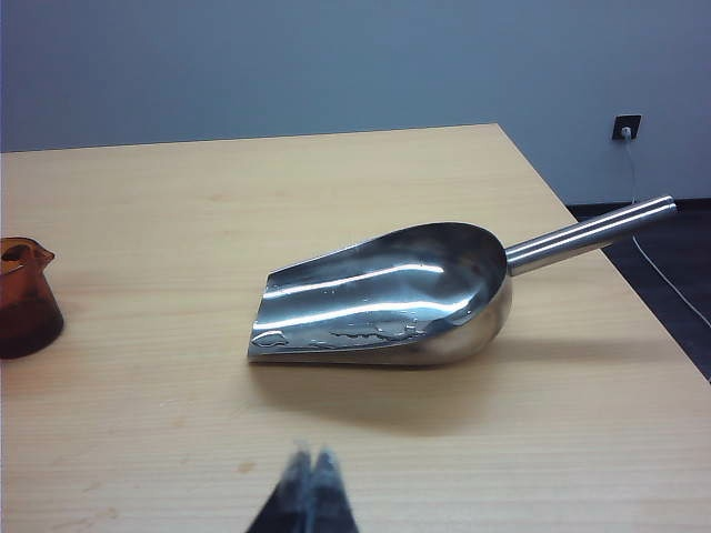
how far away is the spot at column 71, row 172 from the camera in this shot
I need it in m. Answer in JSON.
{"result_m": 0.617}
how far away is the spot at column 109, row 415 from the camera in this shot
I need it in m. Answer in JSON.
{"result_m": 0.285}
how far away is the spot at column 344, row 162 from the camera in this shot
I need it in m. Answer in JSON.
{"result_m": 0.603}
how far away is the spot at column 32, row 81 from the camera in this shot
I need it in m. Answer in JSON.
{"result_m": 1.607}
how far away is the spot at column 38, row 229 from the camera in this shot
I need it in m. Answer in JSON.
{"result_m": 0.489}
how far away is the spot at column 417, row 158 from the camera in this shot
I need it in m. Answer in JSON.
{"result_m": 0.602}
